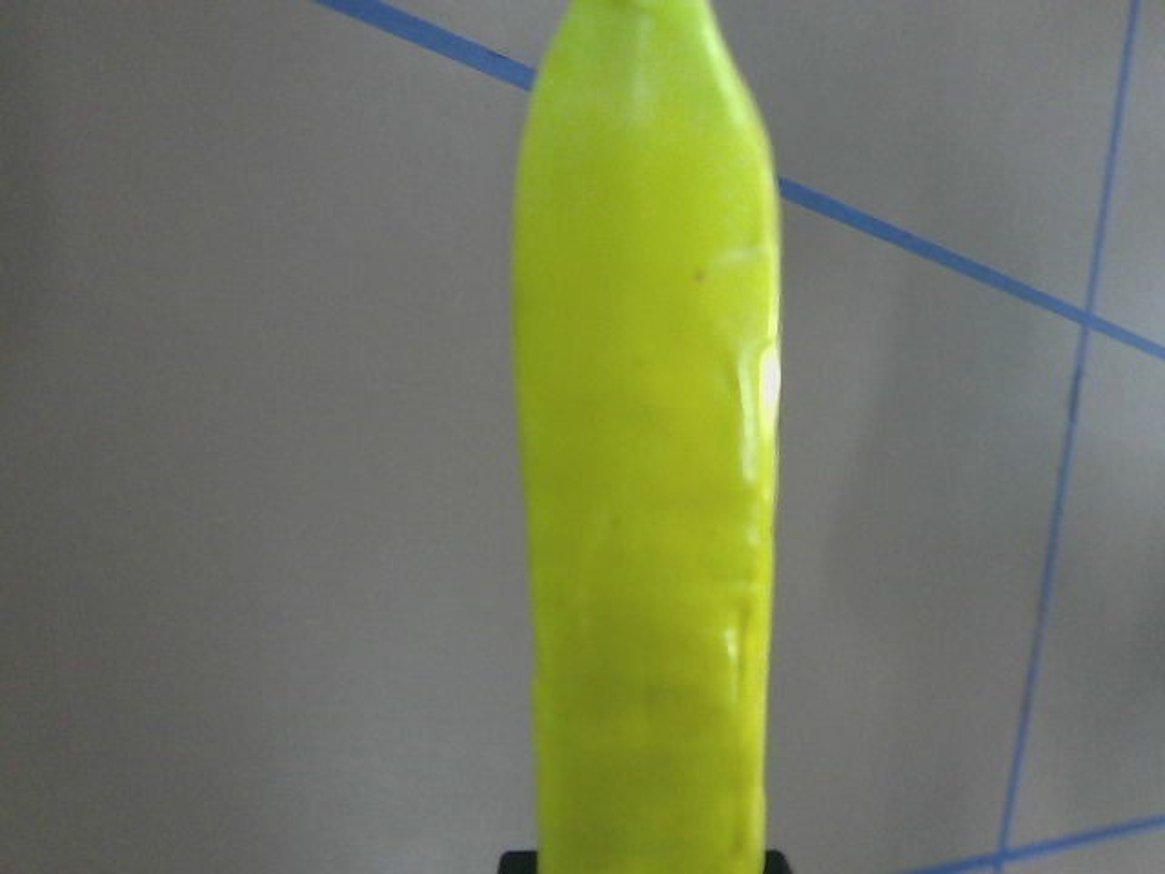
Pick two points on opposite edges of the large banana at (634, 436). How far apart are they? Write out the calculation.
Physical size: about 4.0 cm
Edges: (521, 436), (774, 436)
Size in the image = 774 - 521 = 253 px
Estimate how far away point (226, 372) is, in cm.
30.1
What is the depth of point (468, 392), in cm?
34.7
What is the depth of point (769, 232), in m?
0.127
